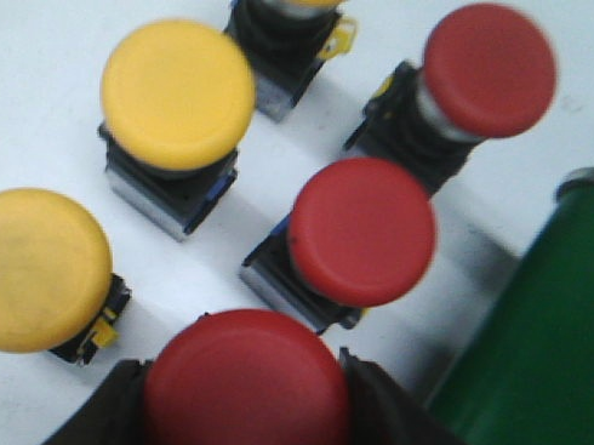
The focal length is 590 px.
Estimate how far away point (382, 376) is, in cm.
11.1
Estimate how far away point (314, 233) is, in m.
0.146
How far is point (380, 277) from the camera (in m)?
0.146
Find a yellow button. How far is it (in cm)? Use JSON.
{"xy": [24, 266], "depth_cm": 13.5}
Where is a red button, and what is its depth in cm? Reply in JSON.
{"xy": [247, 397], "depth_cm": 10.6}
